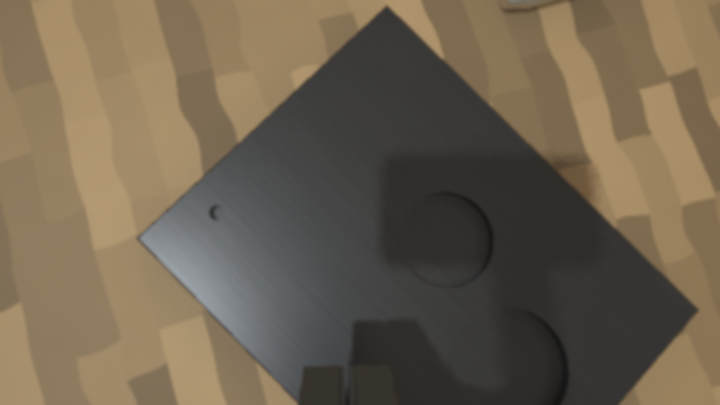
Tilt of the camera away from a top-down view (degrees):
10
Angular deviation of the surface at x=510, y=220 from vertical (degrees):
90
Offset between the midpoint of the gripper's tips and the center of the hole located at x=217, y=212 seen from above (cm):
5
